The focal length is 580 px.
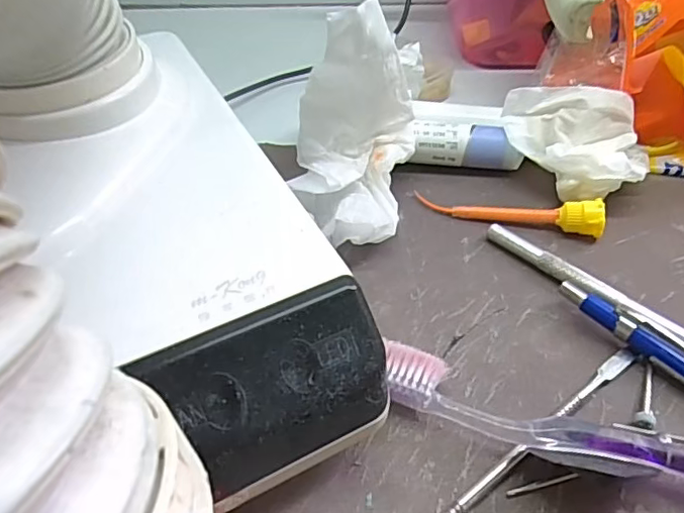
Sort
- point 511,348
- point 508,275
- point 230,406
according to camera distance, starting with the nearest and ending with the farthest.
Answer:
point 230,406 → point 511,348 → point 508,275

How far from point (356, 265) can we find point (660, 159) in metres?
0.179

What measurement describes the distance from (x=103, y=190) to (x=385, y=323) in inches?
4.64

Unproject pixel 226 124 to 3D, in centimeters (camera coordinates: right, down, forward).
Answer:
(-4.4, -5.1, 22.5)

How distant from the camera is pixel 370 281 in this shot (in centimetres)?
25.6

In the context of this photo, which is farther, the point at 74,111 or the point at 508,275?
the point at 508,275

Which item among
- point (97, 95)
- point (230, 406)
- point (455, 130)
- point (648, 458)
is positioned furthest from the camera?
point (455, 130)

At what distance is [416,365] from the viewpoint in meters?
0.208

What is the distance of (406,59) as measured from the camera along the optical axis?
0.951ft

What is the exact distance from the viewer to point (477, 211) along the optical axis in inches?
10.98

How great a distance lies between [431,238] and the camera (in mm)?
274

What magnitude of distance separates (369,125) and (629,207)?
0.455 ft

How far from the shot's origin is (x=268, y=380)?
0.515 ft

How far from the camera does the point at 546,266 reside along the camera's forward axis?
9.90 inches

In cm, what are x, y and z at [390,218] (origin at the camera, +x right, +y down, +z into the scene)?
(2.2, -1.7, 25.9)

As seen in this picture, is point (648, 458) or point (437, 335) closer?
point (648, 458)

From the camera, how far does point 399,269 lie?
26.1cm

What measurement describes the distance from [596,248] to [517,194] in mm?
49

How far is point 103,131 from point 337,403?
126 millimetres

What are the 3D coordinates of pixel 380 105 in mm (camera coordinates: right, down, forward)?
(18, -70, 267)

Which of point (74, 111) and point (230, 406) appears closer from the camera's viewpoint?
point (230, 406)

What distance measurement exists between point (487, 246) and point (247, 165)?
0.121 meters

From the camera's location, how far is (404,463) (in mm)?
198
